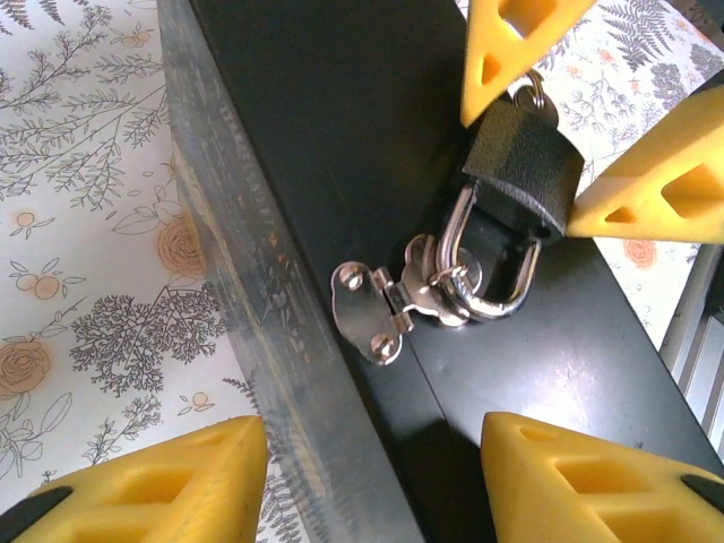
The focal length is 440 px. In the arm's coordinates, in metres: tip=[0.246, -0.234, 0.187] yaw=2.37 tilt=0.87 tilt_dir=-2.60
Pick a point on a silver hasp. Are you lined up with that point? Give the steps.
Silver hasp: at (390, 306)
Spot straight below the gripper: (374, 433)
Offset right in the picture ≈ 0.001 m
Offset up in the picture ≈ 0.026 m
Picture right, in the arm's axes = (cos(yaw), sin(yaw)) = (cos(2.37), sin(2.37)) = (-0.717, 0.697)
Picture up, in the arm's axes = (-sin(yaw), cos(yaw)) = (-0.697, -0.717)
Move = offset right × picture right + offset up × picture up = 0.001 × (-0.717, 0.697) + 0.026 × (-0.697, -0.717) = (-0.019, -0.018) m
Target = tip + move = (0.246, -0.234) + (-0.019, -0.018) = (0.227, -0.252) m
Distance to move = √((-0.019)² + (-0.018)²) = 0.026 m
Lined up (within 0.02 m)? 0.026 ≥ 0.02, so no
